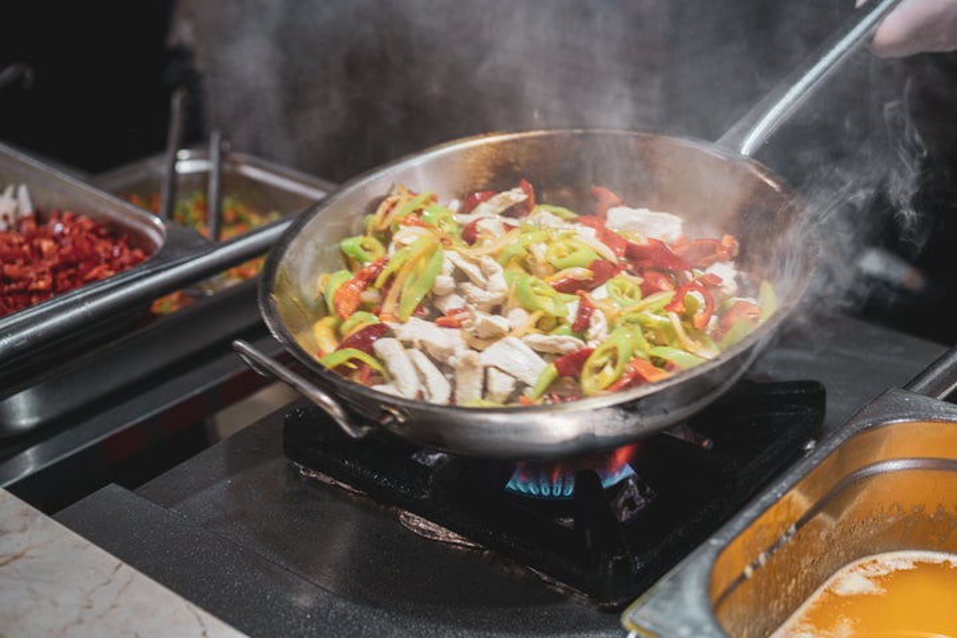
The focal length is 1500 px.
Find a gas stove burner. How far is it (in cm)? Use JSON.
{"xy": [578, 496], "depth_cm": 80.4}
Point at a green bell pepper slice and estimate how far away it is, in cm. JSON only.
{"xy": [350, 358], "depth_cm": 84.2}
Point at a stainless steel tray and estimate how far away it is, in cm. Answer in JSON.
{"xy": [234, 178], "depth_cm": 139.3}
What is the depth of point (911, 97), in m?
1.139
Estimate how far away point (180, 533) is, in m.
0.854
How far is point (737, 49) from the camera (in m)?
1.189
